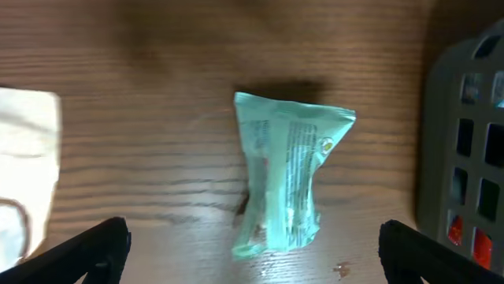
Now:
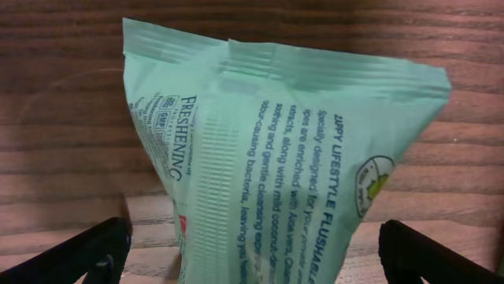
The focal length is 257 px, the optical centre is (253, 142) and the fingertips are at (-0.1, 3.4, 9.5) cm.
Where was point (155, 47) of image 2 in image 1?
[248, 103]
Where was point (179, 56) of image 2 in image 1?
[258, 106]
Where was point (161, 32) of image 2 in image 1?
[249, 96]
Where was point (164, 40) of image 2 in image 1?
[250, 99]
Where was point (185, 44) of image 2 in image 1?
[260, 101]
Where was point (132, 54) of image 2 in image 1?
[239, 105]
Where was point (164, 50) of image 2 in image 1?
[252, 103]
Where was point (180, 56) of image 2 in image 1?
[258, 106]
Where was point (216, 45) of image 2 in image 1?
[272, 102]
